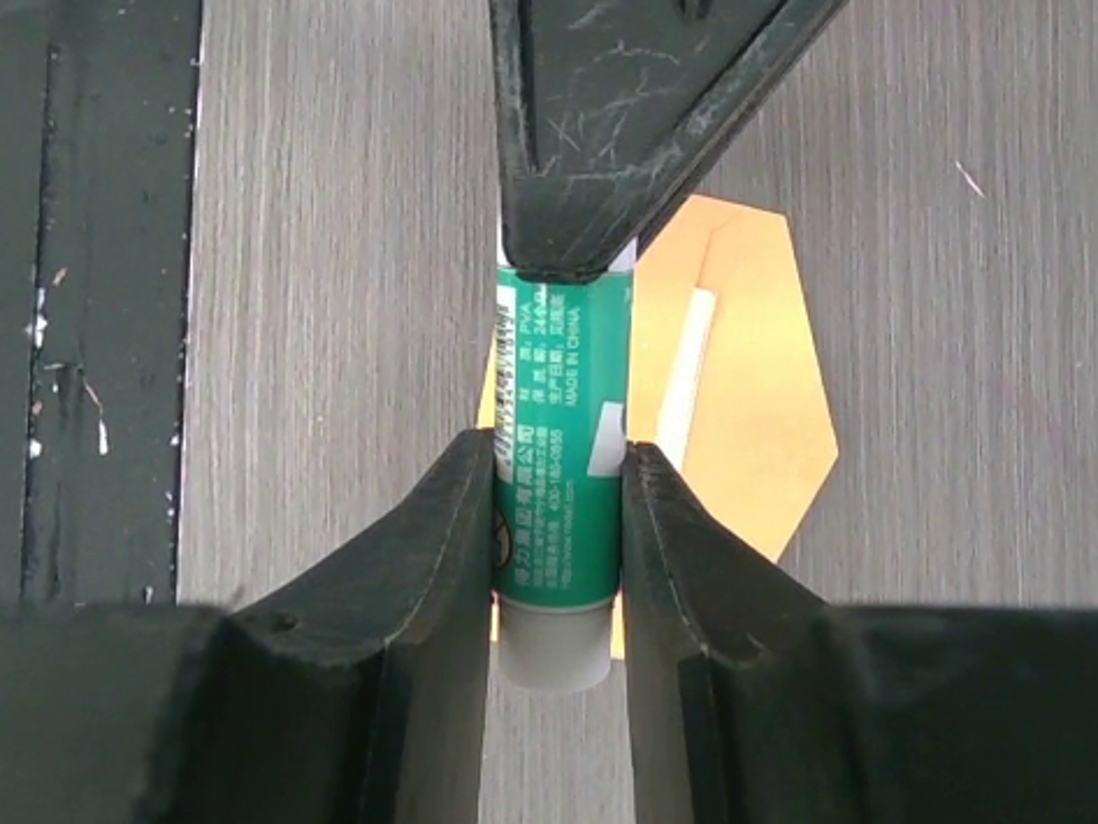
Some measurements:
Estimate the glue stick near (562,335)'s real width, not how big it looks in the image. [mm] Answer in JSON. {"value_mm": 17}
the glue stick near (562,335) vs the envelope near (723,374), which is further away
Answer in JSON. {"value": "envelope"}
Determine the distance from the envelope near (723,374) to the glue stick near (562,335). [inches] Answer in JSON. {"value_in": 12}
